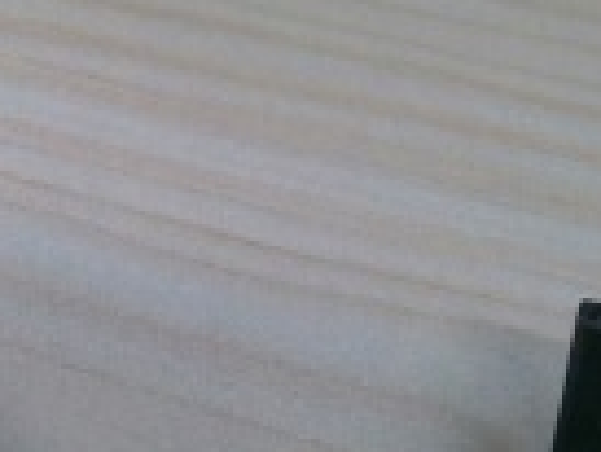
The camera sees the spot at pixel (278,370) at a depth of 110 mm.
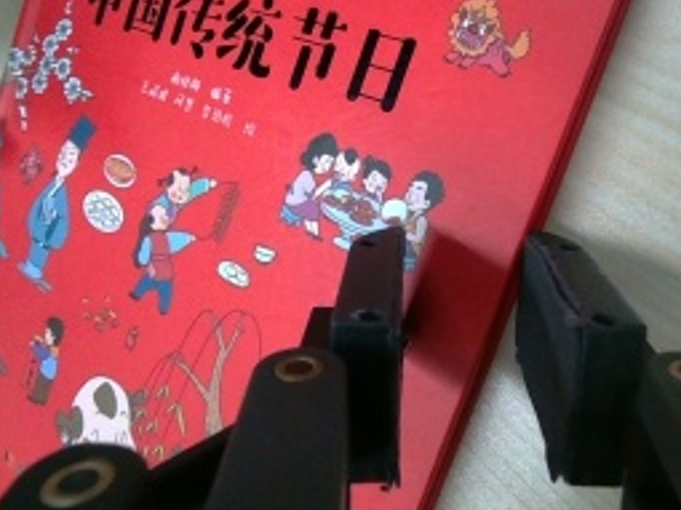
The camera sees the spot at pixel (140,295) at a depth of 156 mm.
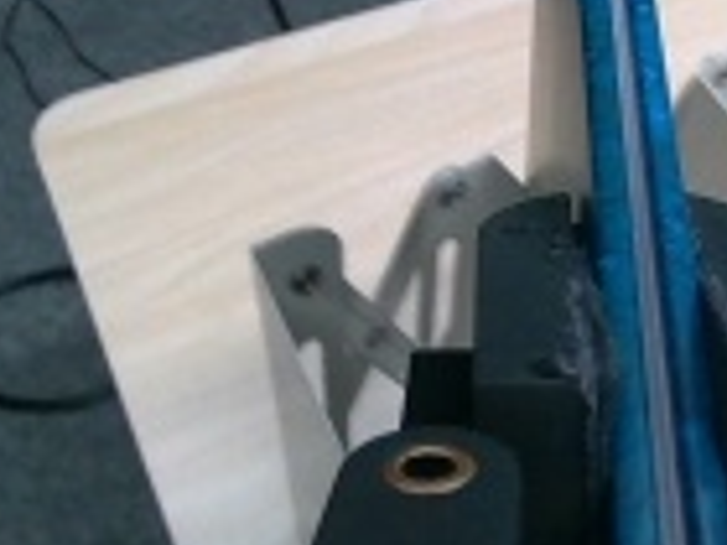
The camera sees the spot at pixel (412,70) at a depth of 537 mm.
